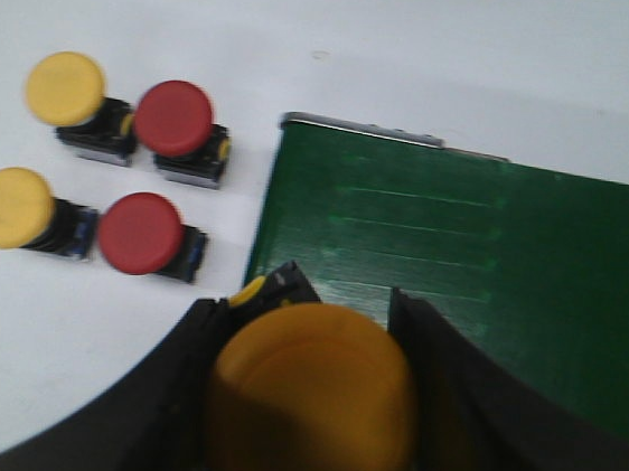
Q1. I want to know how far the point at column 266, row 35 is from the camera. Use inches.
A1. Its depth is about 13.8 inches.

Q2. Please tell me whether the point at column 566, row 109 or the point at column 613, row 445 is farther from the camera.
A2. The point at column 566, row 109, I'd say.

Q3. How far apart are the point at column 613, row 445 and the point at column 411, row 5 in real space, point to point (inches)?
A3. My estimate is 13.4 inches.

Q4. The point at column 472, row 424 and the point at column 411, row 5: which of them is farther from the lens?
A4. The point at column 411, row 5, it's more distant.

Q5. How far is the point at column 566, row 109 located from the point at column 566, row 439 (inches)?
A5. I get 12.7 inches.

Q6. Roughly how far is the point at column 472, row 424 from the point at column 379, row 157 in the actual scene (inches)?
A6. Roughly 7.7 inches.

